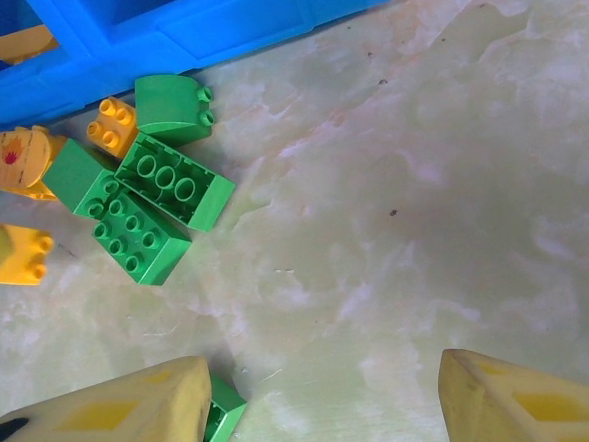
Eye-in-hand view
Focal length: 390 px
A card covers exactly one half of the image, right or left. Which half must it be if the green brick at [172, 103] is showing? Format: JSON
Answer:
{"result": "right"}
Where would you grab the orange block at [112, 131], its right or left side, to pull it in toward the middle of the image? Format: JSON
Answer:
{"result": "right"}
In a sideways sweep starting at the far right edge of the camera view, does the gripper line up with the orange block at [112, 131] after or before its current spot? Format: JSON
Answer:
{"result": "after"}
